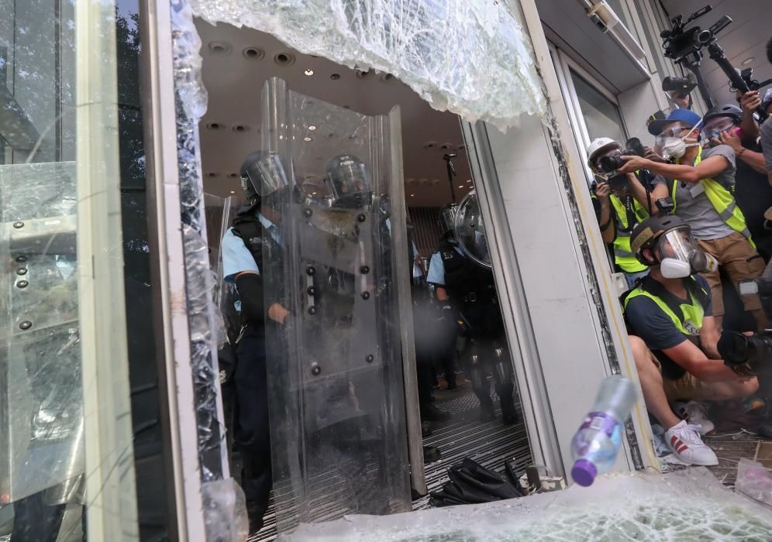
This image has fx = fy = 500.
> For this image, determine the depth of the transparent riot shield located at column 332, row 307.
1.61 metres
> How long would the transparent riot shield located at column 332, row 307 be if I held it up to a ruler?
1.35 metres
